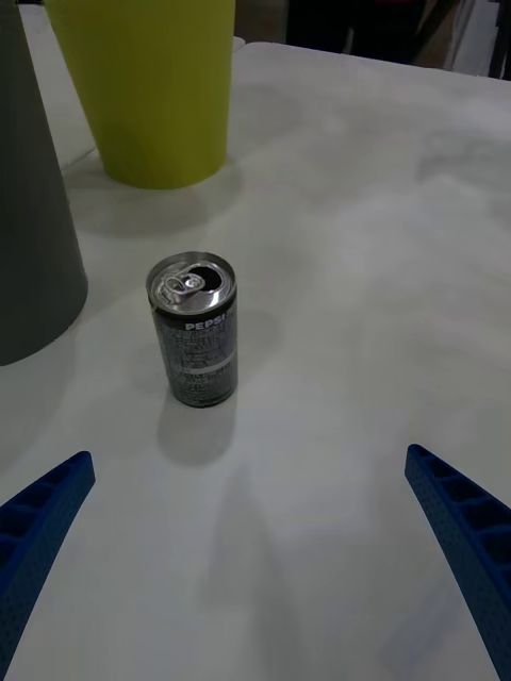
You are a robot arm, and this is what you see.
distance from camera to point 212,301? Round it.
Point 212,301 lies at roughly 24 cm from the camera.
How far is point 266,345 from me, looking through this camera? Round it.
The camera is separated from point 266,345 by 35 cm.
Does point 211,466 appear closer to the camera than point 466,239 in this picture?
Yes.
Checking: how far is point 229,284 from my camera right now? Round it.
From the lens, point 229,284 is about 24 cm away.
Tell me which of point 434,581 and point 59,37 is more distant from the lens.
Of point 434,581 and point 59,37, the camera is farther from point 59,37.
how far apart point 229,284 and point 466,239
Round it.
The distance from point 229,284 to point 466,239 is 32 cm.
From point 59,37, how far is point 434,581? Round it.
Straight-line distance, point 59,37 to point 434,581: 54 cm.
